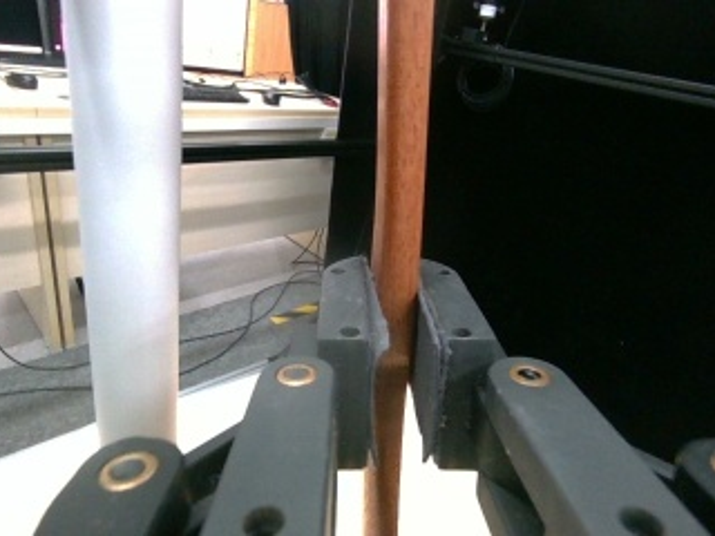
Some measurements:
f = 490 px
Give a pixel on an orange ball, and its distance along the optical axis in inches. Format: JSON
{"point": null, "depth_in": null}

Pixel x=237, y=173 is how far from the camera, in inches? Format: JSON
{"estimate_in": 62.9}

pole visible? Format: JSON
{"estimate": true}

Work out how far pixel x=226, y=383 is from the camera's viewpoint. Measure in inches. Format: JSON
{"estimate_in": 21.3}

